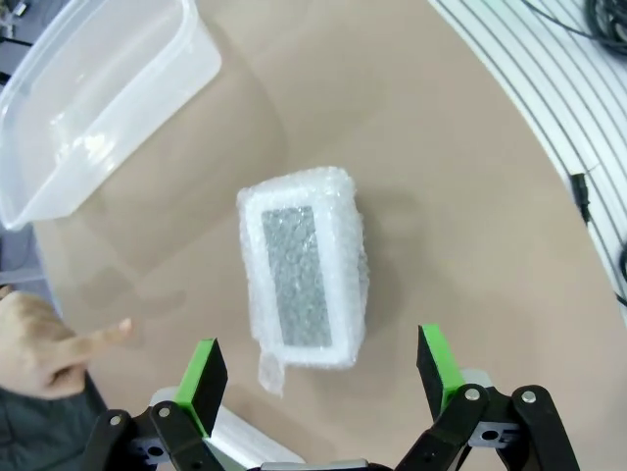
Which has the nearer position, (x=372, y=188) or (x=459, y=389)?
(x=459, y=389)

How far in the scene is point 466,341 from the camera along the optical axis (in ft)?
0.953

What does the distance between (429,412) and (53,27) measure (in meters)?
0.601

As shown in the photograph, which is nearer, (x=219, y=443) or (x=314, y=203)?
(x=314, y=203)

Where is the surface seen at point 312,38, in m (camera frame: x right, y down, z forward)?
(-0.005, -0.202, 0.319)

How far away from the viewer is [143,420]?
0.319ft

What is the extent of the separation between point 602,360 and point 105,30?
676 millimetres

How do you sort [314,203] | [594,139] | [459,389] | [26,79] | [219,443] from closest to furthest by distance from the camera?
[459,389] < [314,203] < [219,443] < [26,79] < [594,139]

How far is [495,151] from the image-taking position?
283mm

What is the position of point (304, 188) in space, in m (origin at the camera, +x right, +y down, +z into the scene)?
(-0.009, -0.037, 0.250)

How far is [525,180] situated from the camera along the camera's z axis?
0.276m

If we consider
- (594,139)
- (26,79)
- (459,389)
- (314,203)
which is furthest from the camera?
(594,139)

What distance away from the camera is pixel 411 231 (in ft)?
0.990

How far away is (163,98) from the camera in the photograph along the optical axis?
1.014 ft

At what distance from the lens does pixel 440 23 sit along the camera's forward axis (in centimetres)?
28.9

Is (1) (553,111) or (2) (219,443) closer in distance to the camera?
(2) (219,443)

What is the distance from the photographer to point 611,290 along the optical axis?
255 mm

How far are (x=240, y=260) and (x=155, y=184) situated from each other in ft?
0.439

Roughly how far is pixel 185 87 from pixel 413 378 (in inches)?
14.06

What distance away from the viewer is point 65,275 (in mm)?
404

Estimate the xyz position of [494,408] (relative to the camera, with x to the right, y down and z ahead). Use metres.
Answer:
(0.052, 0.049, 0.088)

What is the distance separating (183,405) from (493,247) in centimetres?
27.3

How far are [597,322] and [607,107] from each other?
32.2 centimetres
